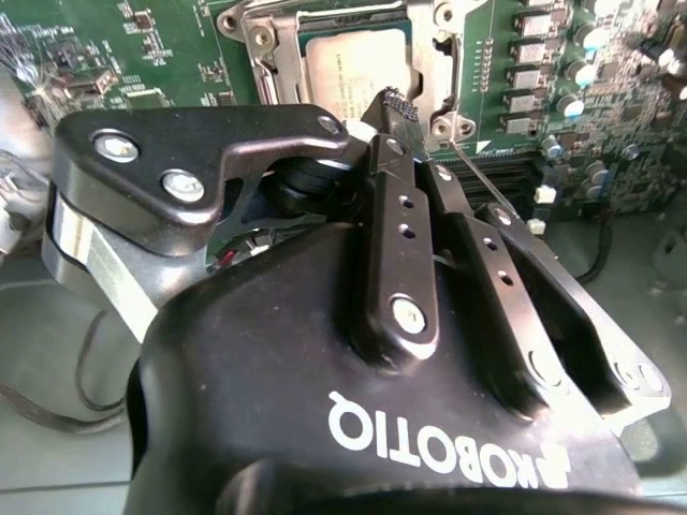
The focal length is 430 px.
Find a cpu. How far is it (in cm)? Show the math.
Location: (346, 63)
Endpoints: (307, 82), (408, 67)
Apparent size = √((408 - 307)² + (82 - 67)²) = 102 px
True size ≈ 4.0 cm
Distance from the camera = focal length × true size / apparent size = 430 × 4.0 / 102 = 16.9 cm
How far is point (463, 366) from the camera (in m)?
0.068
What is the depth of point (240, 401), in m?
0.050
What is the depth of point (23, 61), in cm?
16.9
